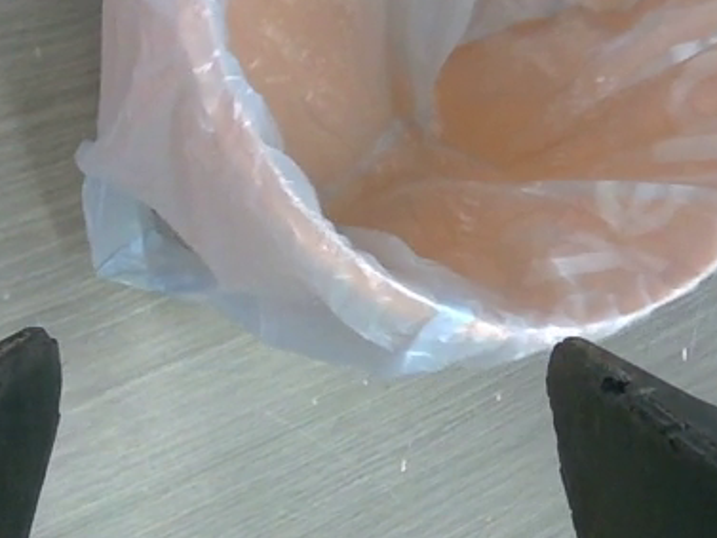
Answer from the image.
Please report the distance between the lens and the spot at (328, 59). Round it. Tell me briefly.
The spot at (328, 59) sits about 43 cm away.
Determine the distance from the spot at (328, 59) to the spot at (626, 21). Round it. Tell me briefly.
Looks like 15 cm.
Which is further into the scene, the spot at (670, 337) or the spot at (421, 278)? Tell me briefly.
The spot at (670, 337) is the farther one.
Is the spot at (626, 21) less than 70 cm away from where the picture was taken?
yep
